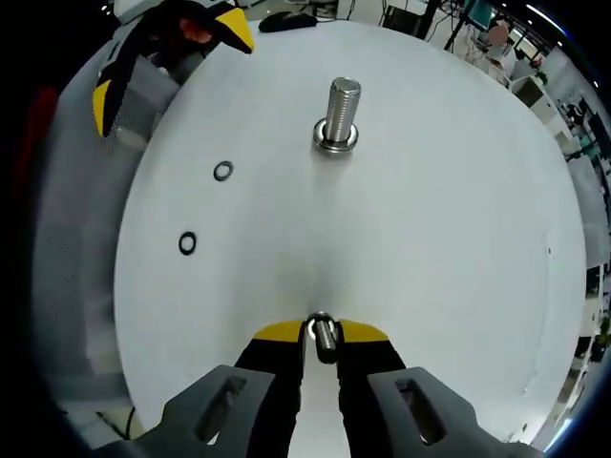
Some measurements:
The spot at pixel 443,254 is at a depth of 14cm.
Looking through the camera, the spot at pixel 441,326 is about 13cm away.
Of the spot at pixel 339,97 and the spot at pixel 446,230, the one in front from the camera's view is the spot at pixel 339,97.
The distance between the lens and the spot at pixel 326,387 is 12cm.
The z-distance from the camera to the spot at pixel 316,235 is 14cm.
